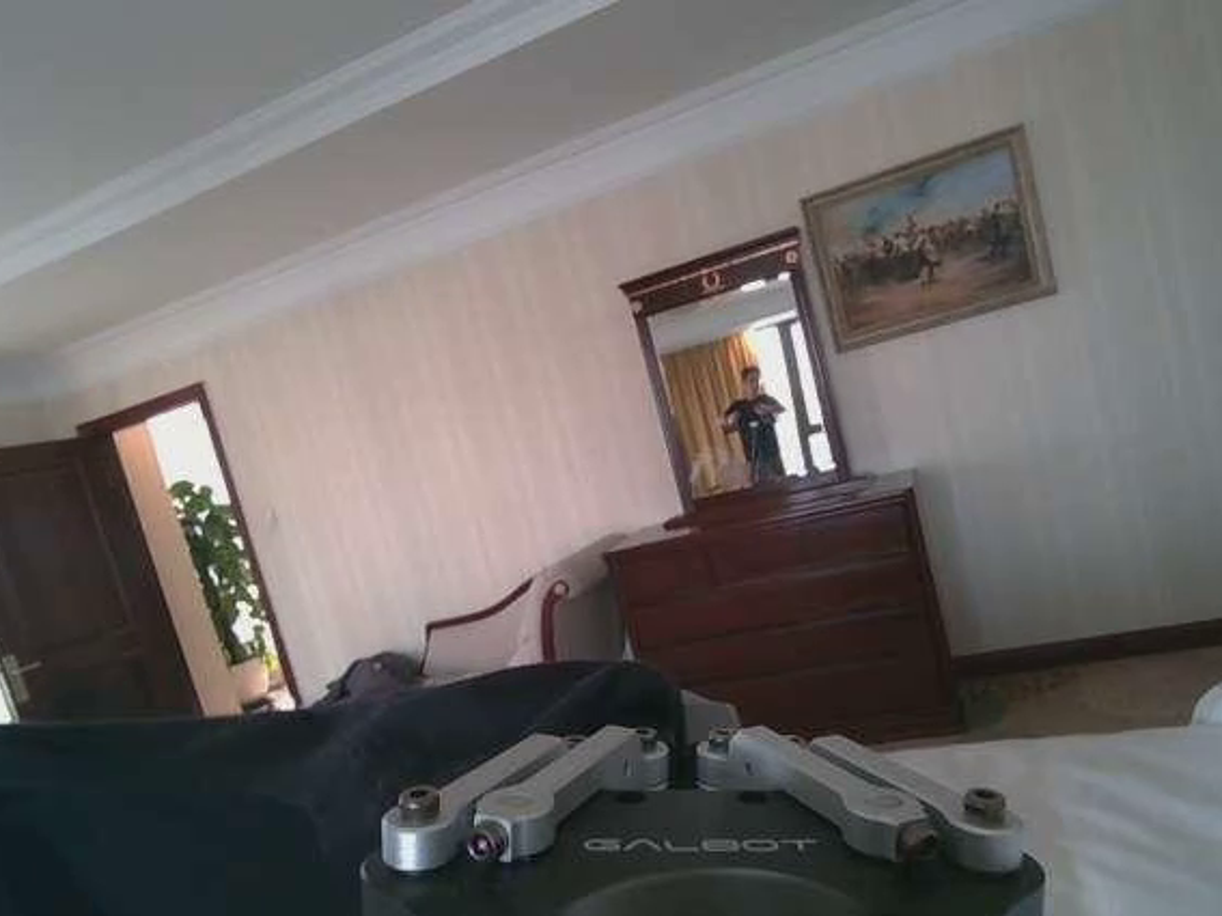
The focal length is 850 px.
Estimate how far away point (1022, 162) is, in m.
2.971
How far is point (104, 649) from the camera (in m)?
4.430
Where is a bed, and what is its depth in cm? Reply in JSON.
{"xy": [1179, 843], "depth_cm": 109.5}
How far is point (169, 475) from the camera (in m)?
4.909
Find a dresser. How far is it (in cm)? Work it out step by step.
Location: (792, 606)
Edges: (637, 650), (936, 597)
Apparent size = √((936 − 637)² + (650 − 597)²) = 304 px
Physical size ≈ 109.3 cm
Depth = focal length × physical size / apparent size = 850 × 109.3 / 304 = 305.6 cm
